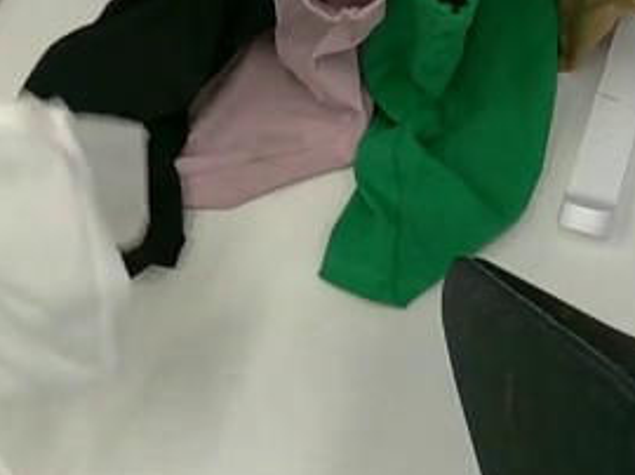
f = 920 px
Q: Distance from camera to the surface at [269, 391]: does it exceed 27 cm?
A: Yes
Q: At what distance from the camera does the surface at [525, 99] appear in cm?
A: 60.0 cm
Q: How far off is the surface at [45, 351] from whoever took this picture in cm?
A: 35.2 cm
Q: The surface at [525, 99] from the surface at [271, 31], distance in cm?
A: 17.8 cm
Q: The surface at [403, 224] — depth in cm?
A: 56.8 cm
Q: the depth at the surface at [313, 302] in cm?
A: 57.9 cm
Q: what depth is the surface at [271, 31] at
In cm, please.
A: 64.4 cm
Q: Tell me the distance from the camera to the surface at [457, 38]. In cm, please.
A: 51.5 cm
